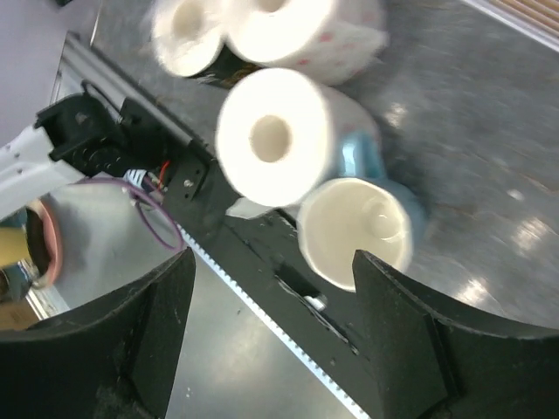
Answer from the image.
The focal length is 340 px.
- An arrow drawn on the photo from the larger plain roll at [284, 122] to the nearer-to-shelf roll at [190, 50] points which way horizontally, left or right?
- left
- A bar sliding in from the right side of the image would reach which one last, the nearer-to-shelf roll at [190, 50] or the larger plain roll at [284, 122]?
- the nearer-to-shelf roll
- Reading the picture as a north-up map, is the nearer-to-shelf roll at [190, 50] further south than the larger plain roll at [284, 122]?
- no
